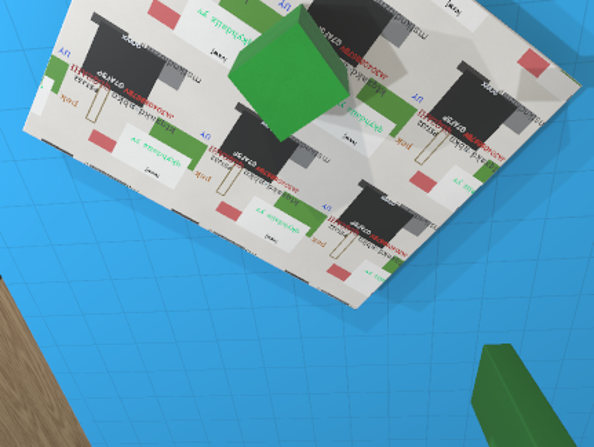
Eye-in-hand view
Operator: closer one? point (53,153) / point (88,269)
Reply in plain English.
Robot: The closer one is point (53,153).
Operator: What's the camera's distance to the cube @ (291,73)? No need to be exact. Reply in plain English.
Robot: Somewhere near 9 in.
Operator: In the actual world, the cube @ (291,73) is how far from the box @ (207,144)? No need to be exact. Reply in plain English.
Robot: Looks like 3 in.
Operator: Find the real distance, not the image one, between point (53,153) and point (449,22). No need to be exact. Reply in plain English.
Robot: Around 10 in, point to point.
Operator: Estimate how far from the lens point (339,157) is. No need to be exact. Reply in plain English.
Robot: 12 in from the camera.
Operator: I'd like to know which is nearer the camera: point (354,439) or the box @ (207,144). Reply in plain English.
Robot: That's the box @ (207,144).
